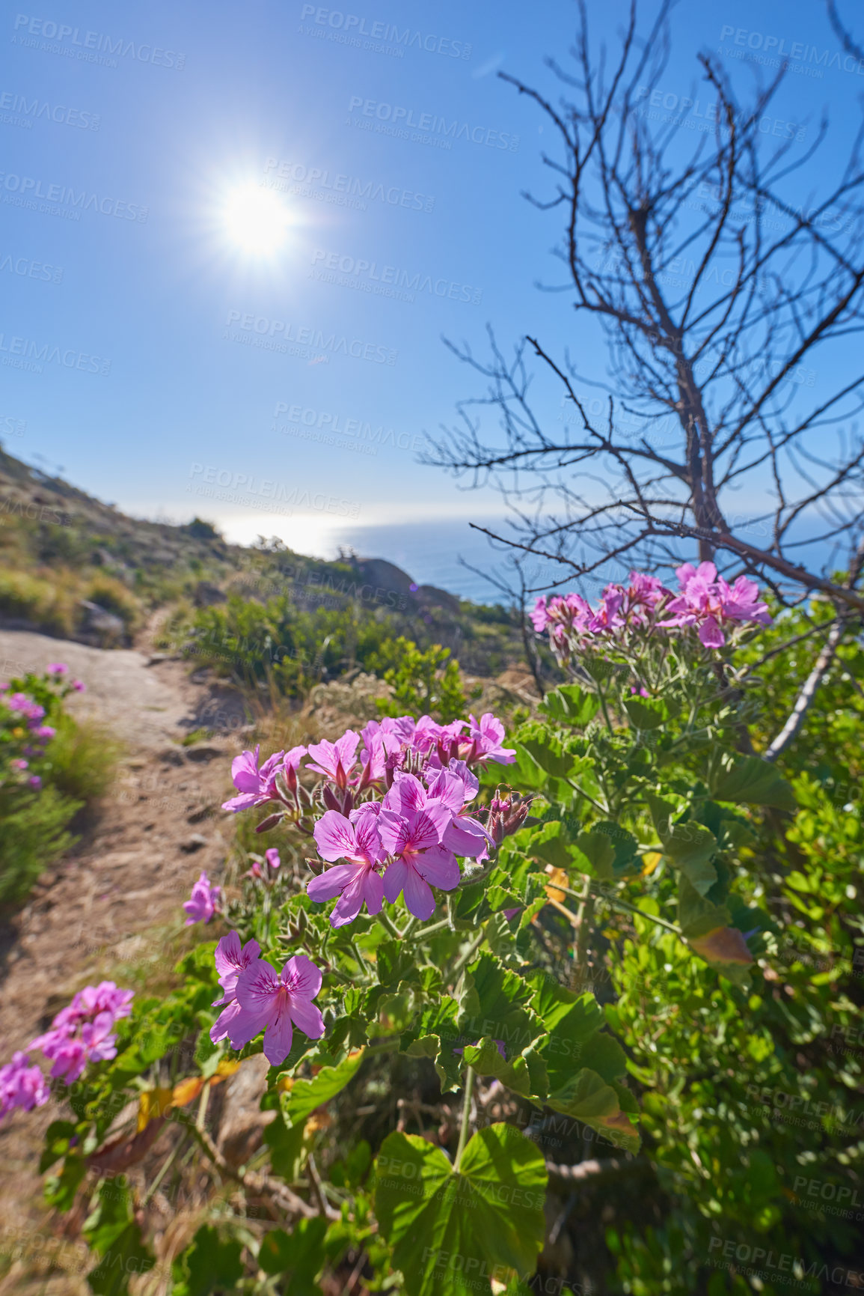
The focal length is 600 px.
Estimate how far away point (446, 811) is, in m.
0.181
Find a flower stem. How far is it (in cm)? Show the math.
Location: (465, 1117)
Opposite edges: (456, 1173), (472, 1067)
Span in pixels = √((472 - 456)² + (1173 - 1067)²) = 107 px
True span ≈ 4.2 cm
Distance from the camera = focal length × true span / span in pixels = 600 × 4.2 / 107 = 23.6 cm
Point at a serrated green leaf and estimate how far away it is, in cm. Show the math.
Location: (750, 783)
Opposite edges: (709, 771), (794, 796)
Span in pixels = √((794 - 709)² + (796 - 771)²) = 89 px
True span ≈ 4.5 cm
Distance from the camera = focal length × true span / span in pixels = 600 × 4.5 / 89 = 30.3 cm
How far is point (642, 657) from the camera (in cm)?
34.3
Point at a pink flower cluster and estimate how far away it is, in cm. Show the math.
Location: (368, 758)
Opposite edges: (233, 782), (503, 732)
Span in pixels = √((503 - 233)² + (782 - 732)²) = 275 px
True span ≈ 10.7 cm
Distance from the camera = focal length × true span / span in pixels = 600 × 10.7 / 275 = 23.3 cm
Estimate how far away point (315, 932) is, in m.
0.225
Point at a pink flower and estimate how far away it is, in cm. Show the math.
Location: (357, 867)
Opposite edges: (343, 925), (352, 810)
Span in pixels = √((352 - 343)² + (925 - 810)²) = 115 px
True span ≈ 3.6 cm
Distance from the camera = focal length × true span / span in pixels = 600 × 3.6 / 115 = 18.8 cm
